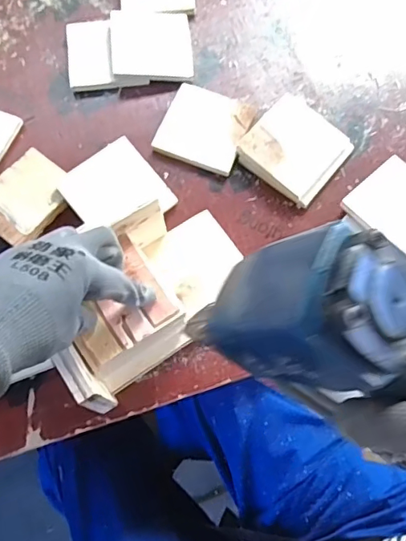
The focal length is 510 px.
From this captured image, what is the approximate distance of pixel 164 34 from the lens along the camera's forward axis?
0.590 meters

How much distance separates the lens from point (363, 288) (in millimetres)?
196

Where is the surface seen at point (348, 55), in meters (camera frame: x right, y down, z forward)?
(0.175, -0.258, 0.598)

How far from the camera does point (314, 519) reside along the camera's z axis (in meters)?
0.483

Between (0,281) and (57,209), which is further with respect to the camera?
(57,209)

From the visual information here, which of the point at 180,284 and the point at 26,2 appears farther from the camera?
the point at 26,2

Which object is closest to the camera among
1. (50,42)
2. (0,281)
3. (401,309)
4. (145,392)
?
(401,309)

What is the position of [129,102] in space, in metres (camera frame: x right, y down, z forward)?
(-0.084, -0.194, 0.581)

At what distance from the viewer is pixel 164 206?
1.715 ft

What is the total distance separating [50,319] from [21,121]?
330 mm

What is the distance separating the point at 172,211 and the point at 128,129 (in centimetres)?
11.2

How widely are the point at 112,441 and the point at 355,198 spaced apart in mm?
399

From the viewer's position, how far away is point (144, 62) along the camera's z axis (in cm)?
57.6

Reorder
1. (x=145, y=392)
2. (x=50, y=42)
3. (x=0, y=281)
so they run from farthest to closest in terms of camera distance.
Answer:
1. (x=50, y=42)
2. (x=145, y=392)
3. (x=0, y=281)

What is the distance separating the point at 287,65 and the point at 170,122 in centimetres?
16.1

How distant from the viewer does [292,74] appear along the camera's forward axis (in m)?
0.590

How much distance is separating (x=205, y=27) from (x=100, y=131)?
0.605 feet

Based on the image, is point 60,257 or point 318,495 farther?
point 318,495

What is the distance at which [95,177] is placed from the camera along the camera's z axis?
0.523 metres

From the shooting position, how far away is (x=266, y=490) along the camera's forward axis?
505mm

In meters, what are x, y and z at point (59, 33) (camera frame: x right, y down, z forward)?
(-0.171, -0.285, 0.607)

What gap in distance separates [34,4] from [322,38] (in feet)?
1.166

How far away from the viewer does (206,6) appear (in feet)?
2.021
